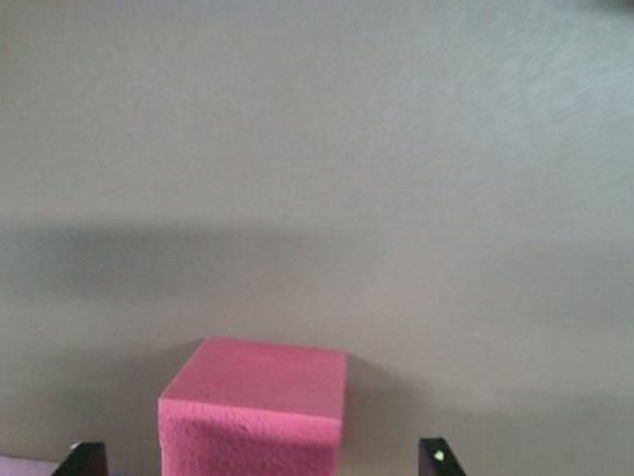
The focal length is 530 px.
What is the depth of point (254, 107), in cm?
20.7
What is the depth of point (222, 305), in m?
0.22
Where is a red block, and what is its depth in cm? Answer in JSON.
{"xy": [252, 409], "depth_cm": 16.2}
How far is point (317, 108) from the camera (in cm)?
20.4
